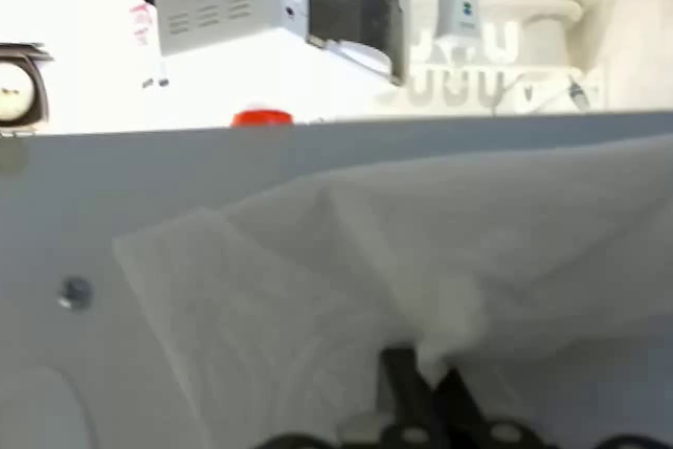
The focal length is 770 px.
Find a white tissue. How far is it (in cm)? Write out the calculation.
Position in the image: (491, 255)
Endpoints: (411, 161), (476, 365)
Span in pixels = sqrt((476 - 411)**2 + (365 - 161)**2) = 214 px
Actual span ~ 4.7 cm
Distance = focal length * actual span / span in pixels = 770 * 4.7 / 214 = 16.9 cm
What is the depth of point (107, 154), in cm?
19.8
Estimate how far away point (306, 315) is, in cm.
17.8
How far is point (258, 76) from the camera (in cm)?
128.0
